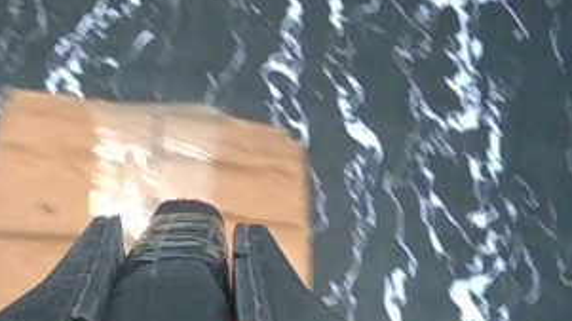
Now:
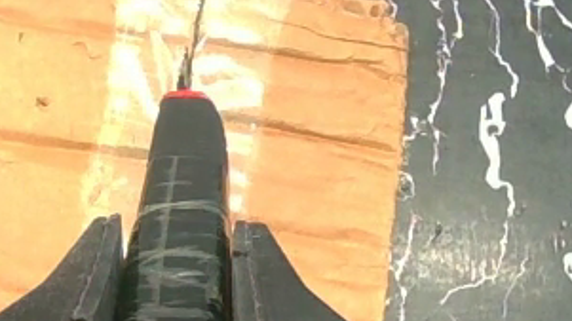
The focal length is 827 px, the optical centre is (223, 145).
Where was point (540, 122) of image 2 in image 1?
[431, 296]
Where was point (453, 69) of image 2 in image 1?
[366, 249]
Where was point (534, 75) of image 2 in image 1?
[428, 259]
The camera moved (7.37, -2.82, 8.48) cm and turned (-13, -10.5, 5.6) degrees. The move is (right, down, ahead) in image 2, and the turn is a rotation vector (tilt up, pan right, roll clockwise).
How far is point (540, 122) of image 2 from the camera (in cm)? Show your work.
Match in image 1: (431, 296)
Lens distortion: small
With the camera's turn undone = (431, 296) rotated by (13, 10.5, -5.6) degrees = (604, 80)
Parallax in x = 604 − 540 = 64 px
Pixels from centre = 604 − 223 = 381 px
Depth = (focal length × move right − pixels from centre × move ahead) ÷ parallax = (827 × 7.37 − 381 × 8.48) ÷ 64 = (6094.99 − 3230.88) ÷ 64 = 2864.11 ÷ 64 = 44.8 cm
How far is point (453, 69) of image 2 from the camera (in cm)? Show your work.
Match in image 1: (366, 249)
Lens distortion: small
With the camera's turn undone = (366, 249) rotated by (13, 10.5, -5.6) degrees = (530, 38)
Parallax in x = 530 − 453 = 77 px
Pixels from centre = 530 − 223 = 307 px
Depth = (focal length × move right − pixels from centre × move ahead) ÷ parallax = (827 × 7.37 − 307 × 8.48) ÷ 77 = (6094.99 − 2603.36) ÷ 77 = 3491.63 ÷ 77 = 45.3 cm
